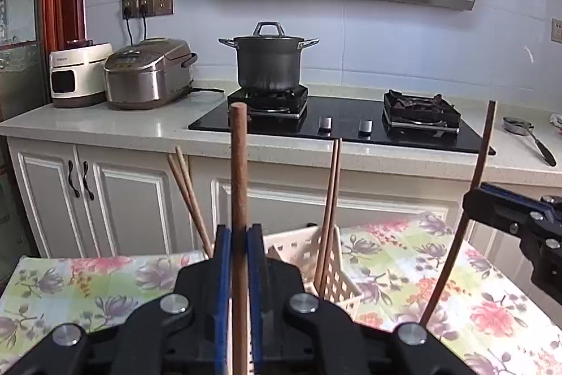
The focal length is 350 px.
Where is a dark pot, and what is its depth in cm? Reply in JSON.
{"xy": [267, 60], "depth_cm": 94.4}
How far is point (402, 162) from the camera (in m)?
0.695
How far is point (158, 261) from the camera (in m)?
0.540
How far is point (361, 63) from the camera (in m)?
1.205
